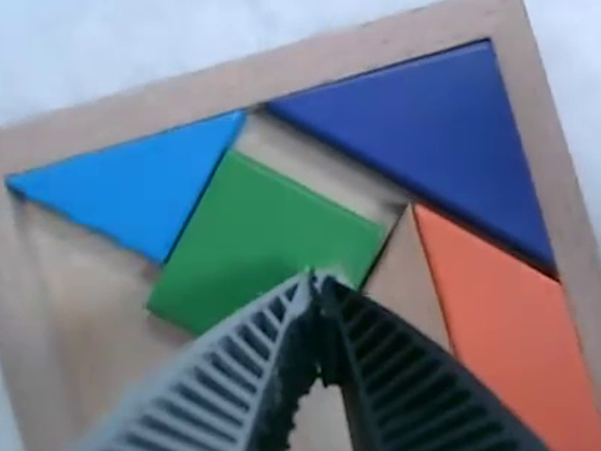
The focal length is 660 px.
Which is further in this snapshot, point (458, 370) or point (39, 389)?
point (39, 389)

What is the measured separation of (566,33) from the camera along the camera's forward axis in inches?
5.46

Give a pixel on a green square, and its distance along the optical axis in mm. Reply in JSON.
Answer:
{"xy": [271, 243], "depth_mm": 135}

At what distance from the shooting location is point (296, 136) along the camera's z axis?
13.8 cm

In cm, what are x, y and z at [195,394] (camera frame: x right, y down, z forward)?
(-1.5, 2.3, 9.7)

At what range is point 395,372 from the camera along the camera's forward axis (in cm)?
10.1

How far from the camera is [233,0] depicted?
0.460 feet

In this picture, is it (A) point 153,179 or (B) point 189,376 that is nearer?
(B) point 189,376

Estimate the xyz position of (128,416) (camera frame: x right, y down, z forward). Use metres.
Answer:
(-0.023, 0.025, 0.093)

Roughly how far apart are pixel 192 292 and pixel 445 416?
0.06 m

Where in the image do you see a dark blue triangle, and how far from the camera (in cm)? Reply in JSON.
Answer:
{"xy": [423, 134], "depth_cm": 13.3}

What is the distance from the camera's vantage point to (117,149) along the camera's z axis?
13.4cm

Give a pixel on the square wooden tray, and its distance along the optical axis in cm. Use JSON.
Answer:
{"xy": [556, 155], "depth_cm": 13.4}

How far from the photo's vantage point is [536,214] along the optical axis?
0.13 meters

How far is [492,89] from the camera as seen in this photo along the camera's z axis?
133 millimetres

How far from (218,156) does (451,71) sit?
0.166ft

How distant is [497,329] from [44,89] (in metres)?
0.10

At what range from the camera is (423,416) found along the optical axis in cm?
9.2

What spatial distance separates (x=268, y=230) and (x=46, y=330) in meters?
0.05

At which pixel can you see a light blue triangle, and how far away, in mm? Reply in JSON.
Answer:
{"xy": [128, 186], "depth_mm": 134}
